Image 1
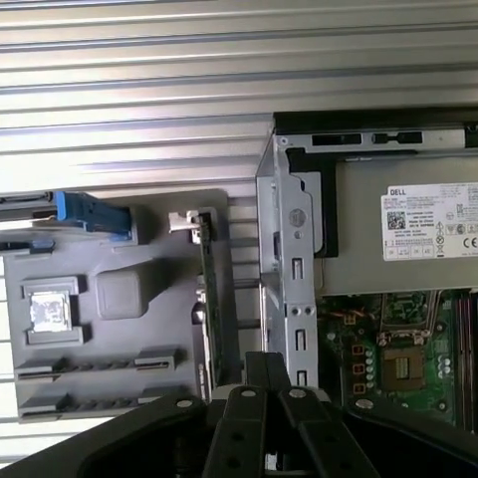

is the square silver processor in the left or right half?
left
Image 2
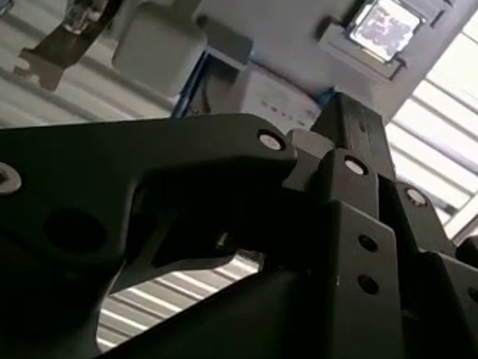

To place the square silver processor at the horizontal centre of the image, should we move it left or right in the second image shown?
left
